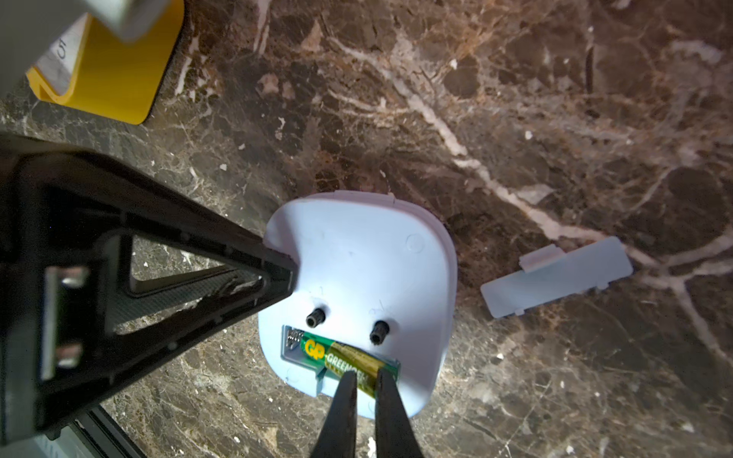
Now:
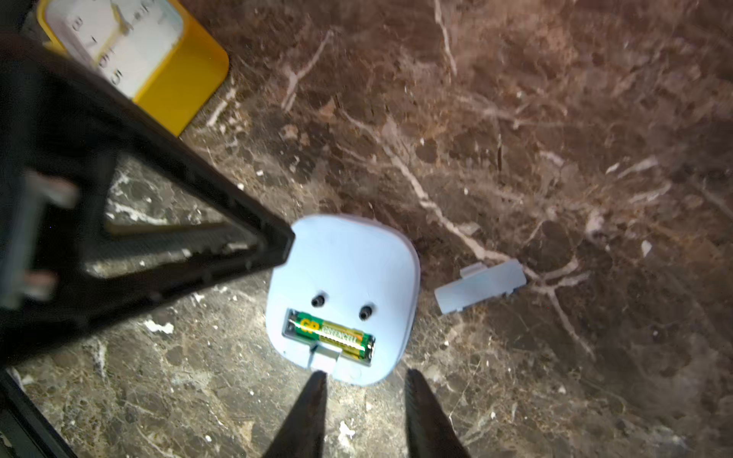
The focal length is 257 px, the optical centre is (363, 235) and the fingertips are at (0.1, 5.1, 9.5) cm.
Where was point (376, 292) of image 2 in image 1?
[394, 300]
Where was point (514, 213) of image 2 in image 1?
[615, 162]
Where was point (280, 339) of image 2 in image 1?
[279, 363]
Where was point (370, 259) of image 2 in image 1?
[382, 256]
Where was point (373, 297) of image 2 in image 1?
[389, 308]
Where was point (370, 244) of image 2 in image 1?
[380, 235]
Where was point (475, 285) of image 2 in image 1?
[544, 279]
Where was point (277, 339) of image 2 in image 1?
[276, 363]
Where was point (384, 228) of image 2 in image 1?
[400, 209]
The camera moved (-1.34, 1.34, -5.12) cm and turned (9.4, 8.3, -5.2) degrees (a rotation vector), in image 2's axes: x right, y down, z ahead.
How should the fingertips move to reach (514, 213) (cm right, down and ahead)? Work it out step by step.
Same point in image 1: (615, 162)
Lens distortion: small
Corrected for the turn = (615, 162) rotated by (-9.4, -8.3, 5.2) degrees = (549, 230)
Shift in x = 549 - 514 = 35 px
Pixels from centre = 549 - 363 = 186 px
Depth = (focal length × move right - pixels from centre × move ahead) / shift = (257 × (-1.34) - 186 × (-5.12)) / 35 = (-344.38 - (-952.32)) / 35 = 607.94 / 35 = 17.4 cm
Right of the camera = (x - centre x) × depth / focal length = (514 - 363) × 17.4 / 257 = 10.2 cm
Down from the camera = (y - centre y) × depth / focal length = (213 - 235) × 17.4 / 257 = -1.5 cm
From the fingertips = (right, down, depth) - fingertips = (10.2, -1.5, 17.4) - (0.1, 5.1, 9.5) = (10.1, -6.6, 7.9) cm
Is that point where the fingertips would close? no
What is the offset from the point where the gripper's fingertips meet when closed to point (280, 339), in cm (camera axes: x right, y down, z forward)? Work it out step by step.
Same point in image 1: (279, 363)
Lens distortion: small
Corrected for the turn = (279, 363) rotated by (-9.4, -8.3, 5.2) degrees = (208, 421)
Shift in y = 421 - 339 = 82 px
Pixels from centre = 421 - 235 = 186 px
Depth = (focal length × move down - pixels from centre × move ahead) / shift = (257 × 1.34 - 186 × (-5.12)) / 82 = (344.38 - (-952.32)) / 82 = 1296.7 / 82 = 15.8 cm
Right of the camera ≈ -5.1 cm
Down from the camera ≈ 6.0 cm
From the fingertips = (right, down, depth) - fingertips = (-5.1, 6.0, 15.8) - (0.1, 5.1, 9.5) = (-5.2, 0.9, 6.3) cm
Is that point where the fingertips would close? no
